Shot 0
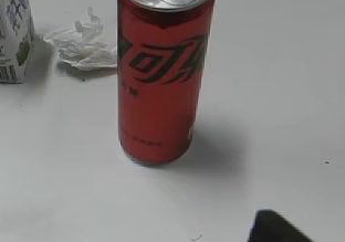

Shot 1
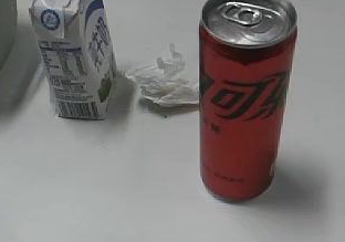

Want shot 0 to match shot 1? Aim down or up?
up
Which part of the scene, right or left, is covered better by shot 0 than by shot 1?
right
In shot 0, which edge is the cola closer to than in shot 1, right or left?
left
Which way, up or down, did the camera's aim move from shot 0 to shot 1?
up
